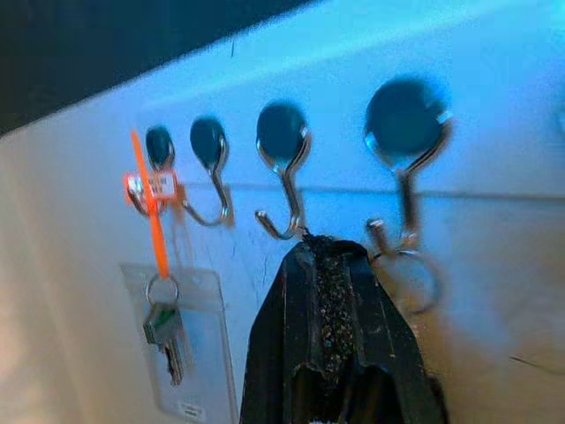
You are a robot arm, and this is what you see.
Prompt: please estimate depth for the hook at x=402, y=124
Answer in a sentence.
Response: The hook at x=402, y=124 lies at roughly 0.087m from the camera.

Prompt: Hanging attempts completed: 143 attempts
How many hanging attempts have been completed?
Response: 143 attempts

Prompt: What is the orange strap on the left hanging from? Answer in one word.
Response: Hook

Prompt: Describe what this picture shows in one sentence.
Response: A black gripper points toward a row of metal hooks on a pale surface, with keys on an orange strap hanging at the left and a metal ring hanging at the right.

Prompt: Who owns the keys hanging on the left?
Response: Can't tell from the photo.

